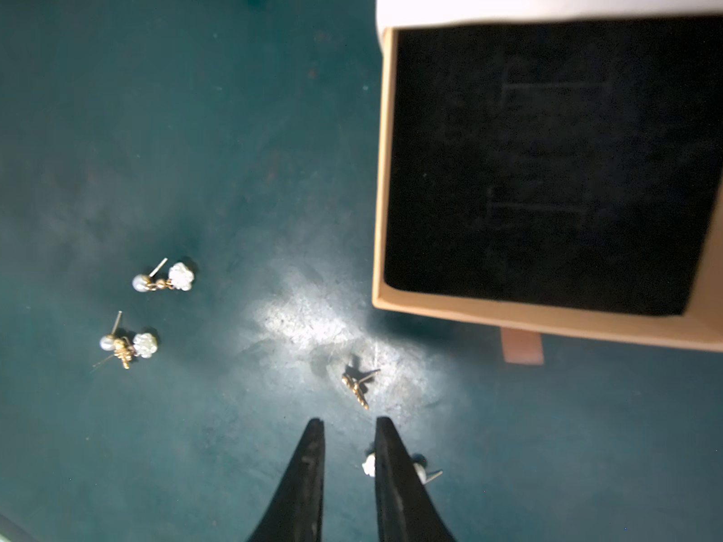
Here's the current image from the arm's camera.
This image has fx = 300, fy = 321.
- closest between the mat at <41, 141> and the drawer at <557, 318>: The drawer.
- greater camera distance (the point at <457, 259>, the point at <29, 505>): The point at <29, 505>.
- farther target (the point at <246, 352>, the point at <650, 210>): The point at <246, 352>.
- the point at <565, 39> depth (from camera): 0.087 m.
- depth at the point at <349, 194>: 0.123 m.
